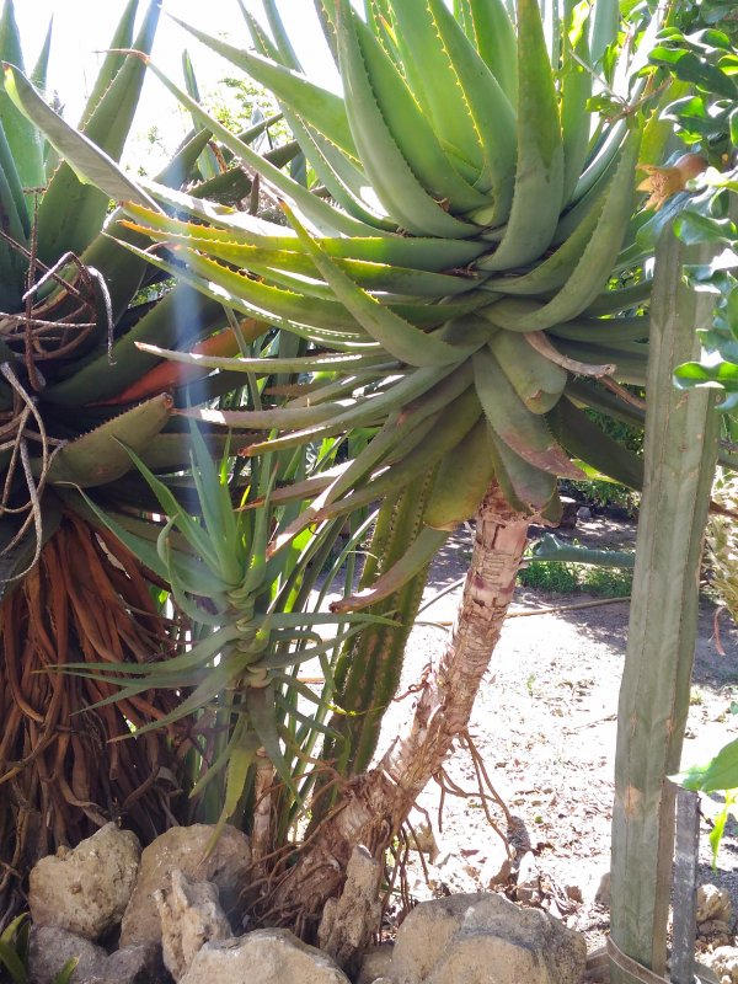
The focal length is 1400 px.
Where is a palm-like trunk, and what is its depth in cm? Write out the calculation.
Location: (427, 728)
Opposite edges: (301, 931), (527, 518)
Size in pixels = sqrt((527 - 301)**2 + (931 - 518)**2) = 471 px
Actual size ~ 78.3 cm
Distance from the camera = focal length * actual size / size in pixels = 1400 * 78.3 / 471 = 232.7 cm
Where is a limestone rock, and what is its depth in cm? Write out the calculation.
Location: (190, 865)
Opposite edges: (121, 928), (244, 834)
Size in pixels = sqrt((244 - 121)**2 + (928 - 834)**2) = 155 px
Actual size ~ 27.6 cm
Distance from the camera = focal length * actual size / size in pixels = 1400 * 27.6 / 155 = 249.3 cm
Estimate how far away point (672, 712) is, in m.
1.90
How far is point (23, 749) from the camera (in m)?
2.54
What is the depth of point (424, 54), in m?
1.91
